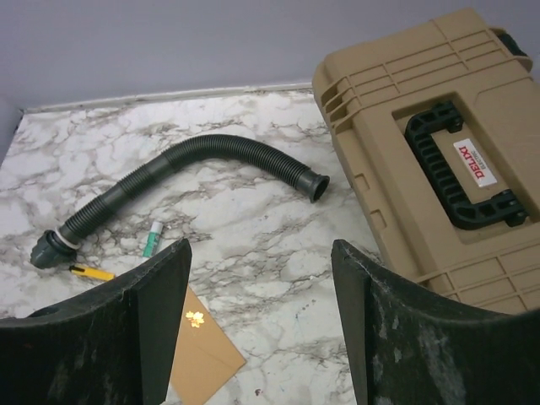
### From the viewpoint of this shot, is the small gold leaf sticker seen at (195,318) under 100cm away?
Yep.

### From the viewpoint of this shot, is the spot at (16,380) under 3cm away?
Nope.

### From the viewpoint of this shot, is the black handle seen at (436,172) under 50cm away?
Yep.

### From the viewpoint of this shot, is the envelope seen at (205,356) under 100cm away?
Yep.

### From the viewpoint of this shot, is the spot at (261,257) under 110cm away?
Yep.

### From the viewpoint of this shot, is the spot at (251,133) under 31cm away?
Nope.

